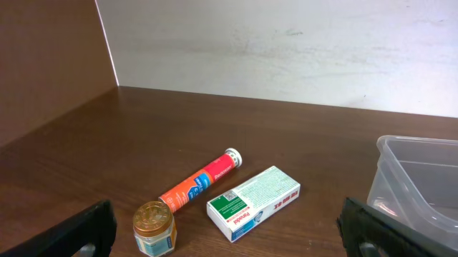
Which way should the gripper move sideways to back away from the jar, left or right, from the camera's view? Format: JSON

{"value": "right"}

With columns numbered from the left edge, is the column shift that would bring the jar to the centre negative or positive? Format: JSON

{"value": "positive"}

